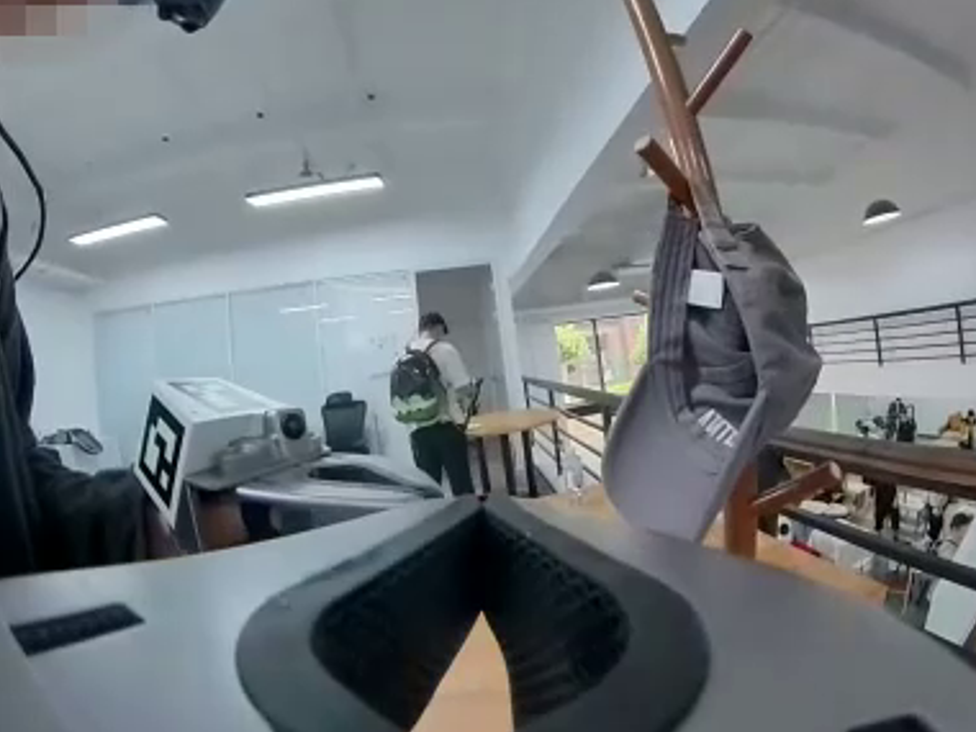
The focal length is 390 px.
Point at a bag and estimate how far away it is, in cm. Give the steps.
Location: (414, 381)
Edge pixels: (406, 352), (425, 424)
Apparent size = √((425 − 406)² + (424 − 352)²) = 74 px
Actual size ≈ 52.2 cm
Distance from the camera = focal length × actual size / apparent size = 390 × 52.2 / 74 = 275.1 cm
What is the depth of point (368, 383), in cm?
388.3
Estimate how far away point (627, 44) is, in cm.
155.5
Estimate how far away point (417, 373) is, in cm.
262.9
